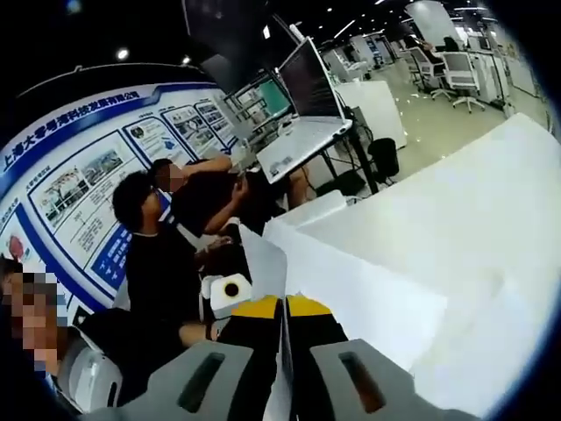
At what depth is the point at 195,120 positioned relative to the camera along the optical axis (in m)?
2.589

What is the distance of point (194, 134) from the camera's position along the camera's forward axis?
2.415 metres

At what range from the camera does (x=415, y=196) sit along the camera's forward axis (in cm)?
31.3

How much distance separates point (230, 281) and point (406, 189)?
0.401 m

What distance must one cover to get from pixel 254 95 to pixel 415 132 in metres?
4.019

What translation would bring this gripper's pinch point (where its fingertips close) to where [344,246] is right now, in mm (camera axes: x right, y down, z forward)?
(115, 10, 219)

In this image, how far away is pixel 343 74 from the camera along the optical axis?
93.60 inches

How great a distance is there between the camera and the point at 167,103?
2040 millimetres

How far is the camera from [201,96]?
303.1cm

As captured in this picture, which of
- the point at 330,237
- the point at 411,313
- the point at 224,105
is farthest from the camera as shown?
the point at 224,105

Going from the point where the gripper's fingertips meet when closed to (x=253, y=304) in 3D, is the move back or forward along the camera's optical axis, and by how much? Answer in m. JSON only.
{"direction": "back", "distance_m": 0.033}

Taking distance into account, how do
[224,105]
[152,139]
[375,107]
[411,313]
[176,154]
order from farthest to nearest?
[224,105] → [176,154] → [152,139] → [375,107] → [411,313]

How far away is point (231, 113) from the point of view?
408.6cm

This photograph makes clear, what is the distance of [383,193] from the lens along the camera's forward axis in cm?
37.6

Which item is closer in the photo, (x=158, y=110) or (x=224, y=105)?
(x=158, y=110)

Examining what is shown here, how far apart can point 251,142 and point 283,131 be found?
2592mm

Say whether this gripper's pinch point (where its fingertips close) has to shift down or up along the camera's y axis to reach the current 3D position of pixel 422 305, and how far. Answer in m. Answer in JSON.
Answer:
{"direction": "down", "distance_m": 0.077}

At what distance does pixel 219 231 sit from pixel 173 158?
54.80 inches

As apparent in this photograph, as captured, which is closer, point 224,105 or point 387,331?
point 387,331

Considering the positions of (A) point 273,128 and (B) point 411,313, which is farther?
(A) point 273,128

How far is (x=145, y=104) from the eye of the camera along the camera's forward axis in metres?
1.594

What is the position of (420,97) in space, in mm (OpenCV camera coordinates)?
(2597, -2144, 2181)

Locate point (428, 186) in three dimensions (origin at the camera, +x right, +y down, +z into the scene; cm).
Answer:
(32.2, -5.8, 30.6)

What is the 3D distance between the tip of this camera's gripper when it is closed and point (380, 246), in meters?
0.240

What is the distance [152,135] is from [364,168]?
7.165ft

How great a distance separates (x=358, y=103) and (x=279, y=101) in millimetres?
810

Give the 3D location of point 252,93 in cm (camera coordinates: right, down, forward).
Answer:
(-77.0, -319.0, 415.1)
